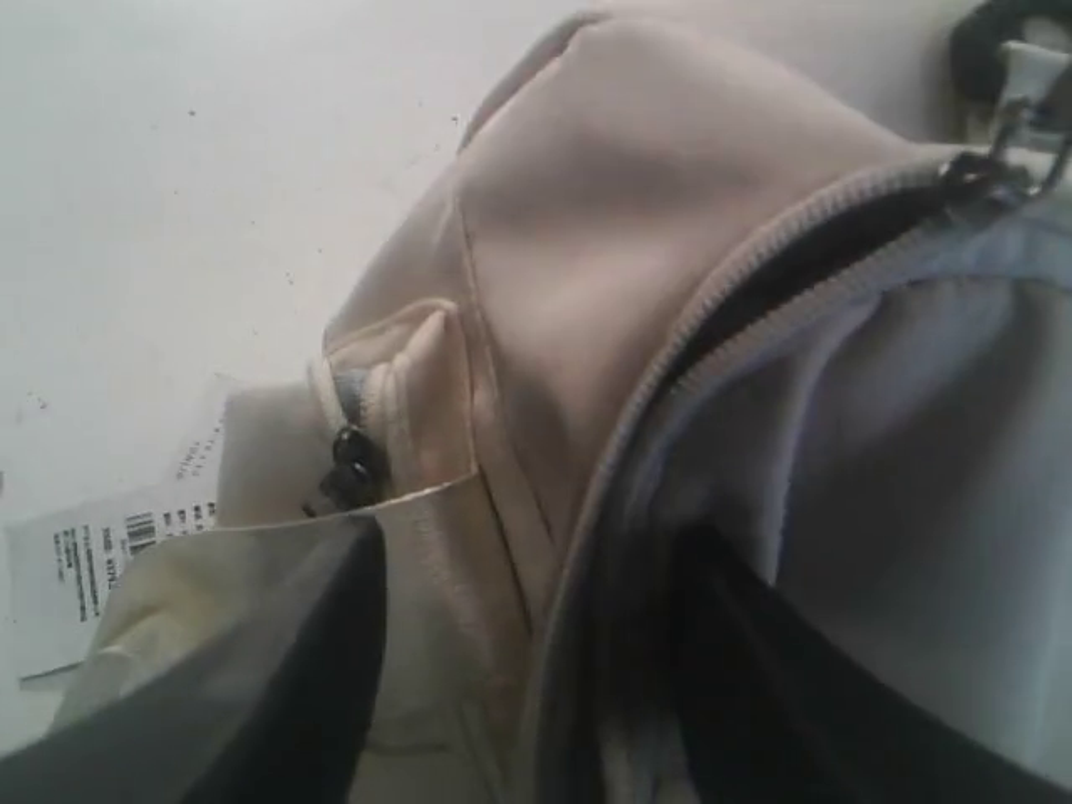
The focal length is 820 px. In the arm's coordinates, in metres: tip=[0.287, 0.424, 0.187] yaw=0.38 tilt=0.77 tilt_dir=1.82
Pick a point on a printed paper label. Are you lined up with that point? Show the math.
Printed paper label: at (101, 553)
Going straight down, the gripper lands at: (455, 663)
Error right in the image ≈ -0.115 m
Error up in the image ≈ 0.031 m
Image right, in the arm's axes = (cos(yaw), sin(yaw)) = (cos(0.38), sin(0.38)) = (0.929, 0.371)
Image up, in the arm's axes = (-sin(yaw), cos(yaw)) = (-0.371, 0.929)
Move = error right * image right + error up * image up = -0.115 * (0.929, 0.371) + 0.031 * (-0.371, 0.929) = (-0.118, -0.014) m
Target = tip + move = (0.287, 0.424) + (-0.118, -0.014) = (0.169, 0.410) m
Distance to move = sqrt((-0.118)^2 + (-0.014)^2) = 0.119 m
Lined up (within 0.02 m)? 0.119 >= 0.02, so no
